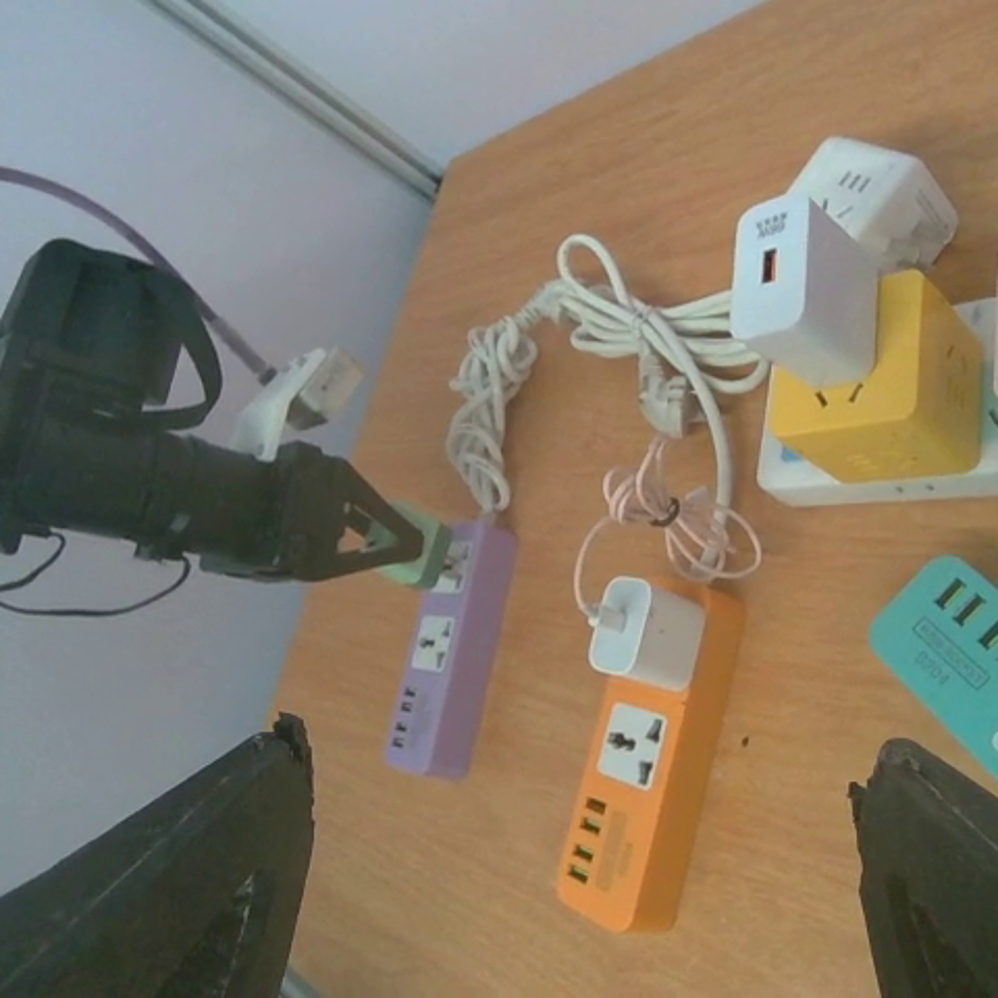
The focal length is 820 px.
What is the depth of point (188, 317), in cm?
39.0
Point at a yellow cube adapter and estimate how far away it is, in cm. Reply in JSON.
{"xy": [903, 425], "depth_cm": 28.2}
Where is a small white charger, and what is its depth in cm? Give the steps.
Position in the image: (649, 628)
Edges: (635, 681), (658, 586)
Span in the image = √((658 − 635)² + (681 − 586)²) = 98 px
Real span ≈ 4.2 cm
Depth = focal length × real span / span in the image = 820 × 4.2 / 98 = 35.1 cm
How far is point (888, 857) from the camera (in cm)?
8.6
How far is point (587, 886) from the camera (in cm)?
37.1
